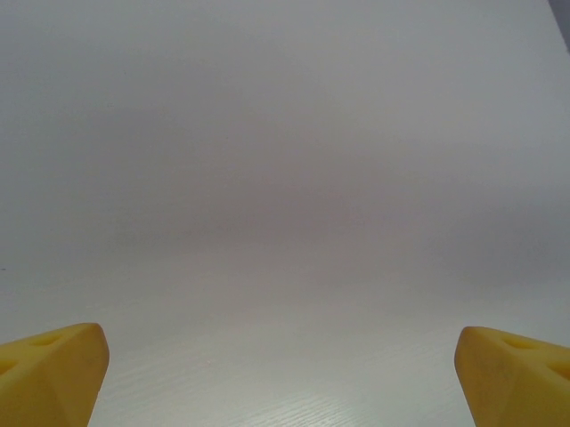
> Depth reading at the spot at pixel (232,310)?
around 237 millimeters
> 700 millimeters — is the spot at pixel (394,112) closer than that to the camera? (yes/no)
yes
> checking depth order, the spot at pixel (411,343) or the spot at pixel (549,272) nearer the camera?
the spot at pixel (411,343)
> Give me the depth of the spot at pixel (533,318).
around 371 millimeters
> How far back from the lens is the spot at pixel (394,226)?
around 319 millimeters
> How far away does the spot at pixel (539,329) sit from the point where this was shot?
around 369 millimeters
